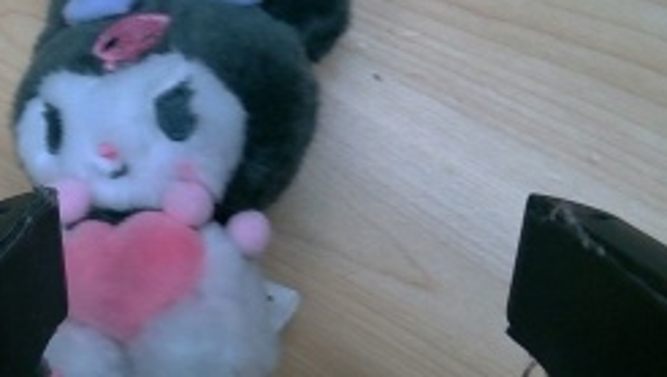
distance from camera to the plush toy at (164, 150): 12cm
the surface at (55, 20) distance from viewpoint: 14cm
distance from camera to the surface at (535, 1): 19cm
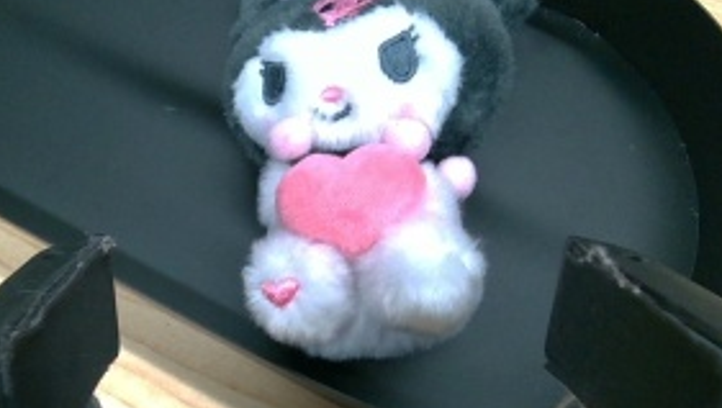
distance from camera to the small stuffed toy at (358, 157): 12cm
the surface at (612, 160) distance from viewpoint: 18cm
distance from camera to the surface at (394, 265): 11cm
